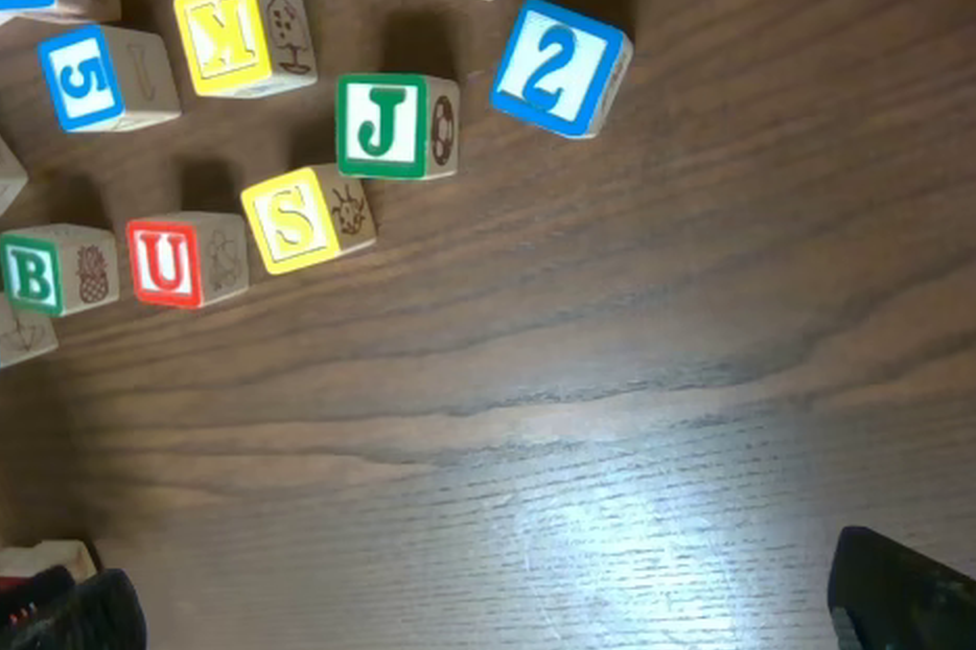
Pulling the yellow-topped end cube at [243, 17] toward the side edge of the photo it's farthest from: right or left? right
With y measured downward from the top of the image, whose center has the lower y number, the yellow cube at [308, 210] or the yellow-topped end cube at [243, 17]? the yellow-topped end cube
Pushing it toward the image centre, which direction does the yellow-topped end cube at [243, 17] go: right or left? right
